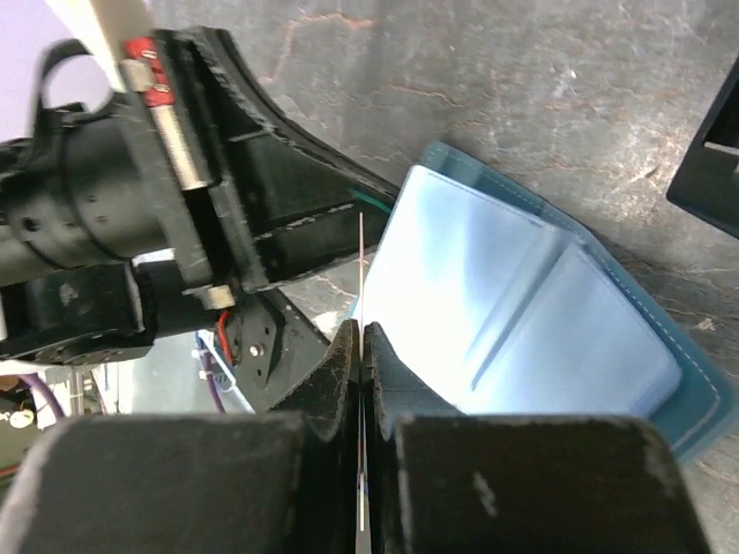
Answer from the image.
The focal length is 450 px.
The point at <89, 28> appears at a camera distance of 13 centimetres.
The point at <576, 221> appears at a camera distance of 17 centimetres.
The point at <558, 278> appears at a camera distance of 17 centimetres.
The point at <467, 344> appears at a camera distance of 21 centimetres.
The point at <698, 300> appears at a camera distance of 14 centimetres.
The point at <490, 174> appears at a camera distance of 19 centimetres.
